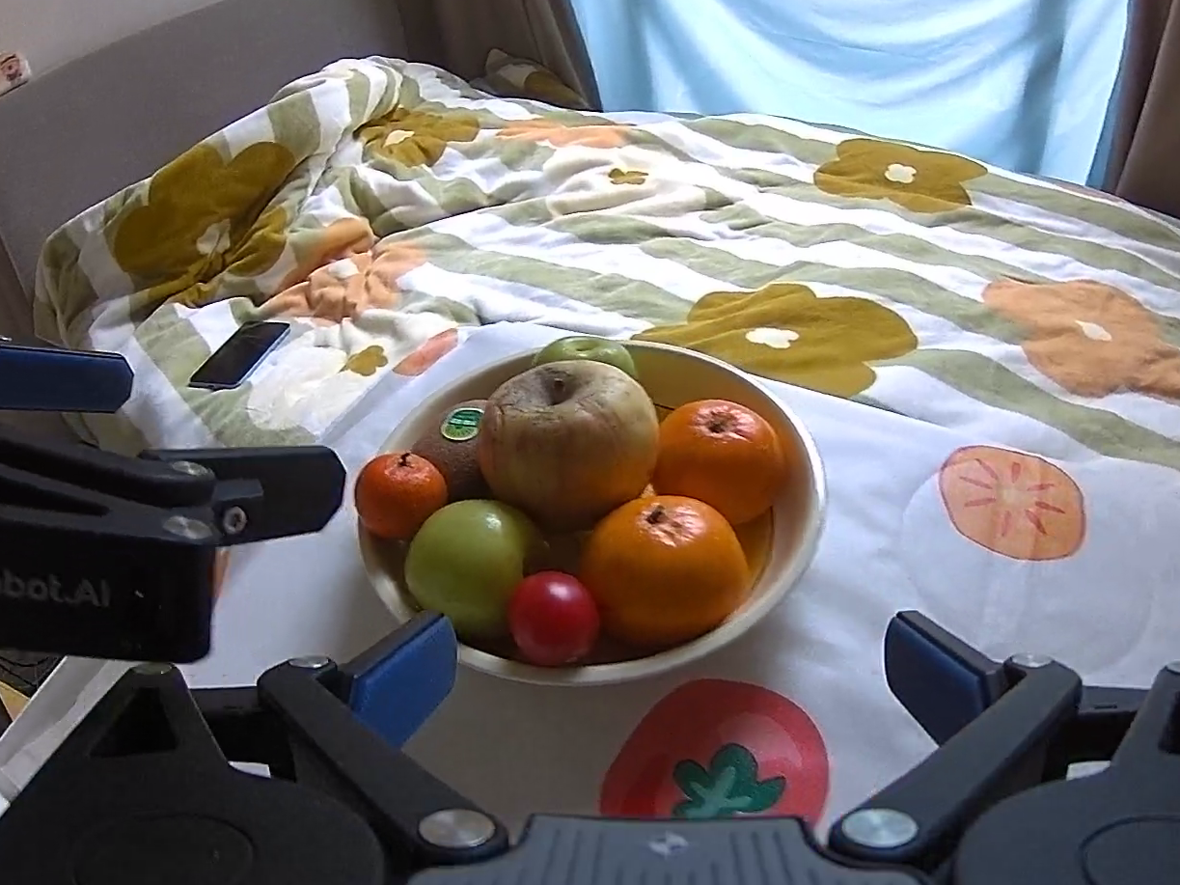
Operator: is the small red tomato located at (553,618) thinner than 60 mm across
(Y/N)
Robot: Y
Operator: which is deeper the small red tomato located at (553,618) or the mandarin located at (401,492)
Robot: the mandarin
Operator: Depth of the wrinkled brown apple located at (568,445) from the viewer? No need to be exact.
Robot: 263 mm
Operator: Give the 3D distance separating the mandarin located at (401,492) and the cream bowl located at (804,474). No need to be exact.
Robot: 167 mm
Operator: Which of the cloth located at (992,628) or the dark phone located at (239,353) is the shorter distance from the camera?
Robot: the cloth
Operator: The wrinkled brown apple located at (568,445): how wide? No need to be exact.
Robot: 73 mm
